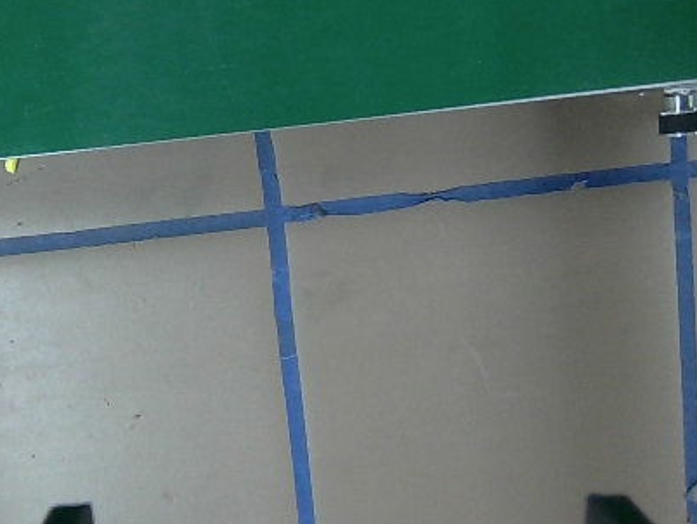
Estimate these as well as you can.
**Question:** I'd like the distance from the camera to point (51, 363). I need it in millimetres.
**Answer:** 465 millimetres

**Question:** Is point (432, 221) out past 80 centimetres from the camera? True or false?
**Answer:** False

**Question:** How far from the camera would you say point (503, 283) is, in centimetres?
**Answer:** 48.6 centimetres

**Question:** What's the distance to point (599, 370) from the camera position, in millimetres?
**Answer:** 501 millimetres

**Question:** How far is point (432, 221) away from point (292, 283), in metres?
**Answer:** 0.090 metres

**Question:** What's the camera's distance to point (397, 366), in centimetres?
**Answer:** 48.8 centimetres

